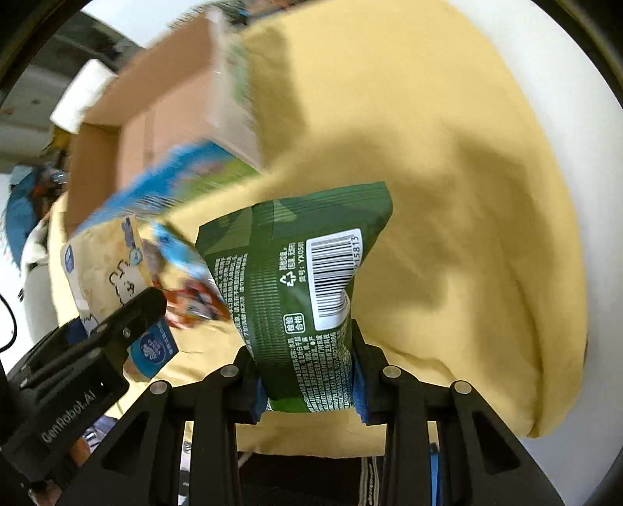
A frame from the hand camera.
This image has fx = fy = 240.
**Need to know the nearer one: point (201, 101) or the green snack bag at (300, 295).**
green snack bag at (300, 295)

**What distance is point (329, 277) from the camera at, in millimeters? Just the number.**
73

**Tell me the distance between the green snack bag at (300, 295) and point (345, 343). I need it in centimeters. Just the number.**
2.6

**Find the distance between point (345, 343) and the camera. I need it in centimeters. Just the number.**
8.2

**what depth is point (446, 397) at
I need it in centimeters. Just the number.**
6.3

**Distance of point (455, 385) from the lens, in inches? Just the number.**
2.5

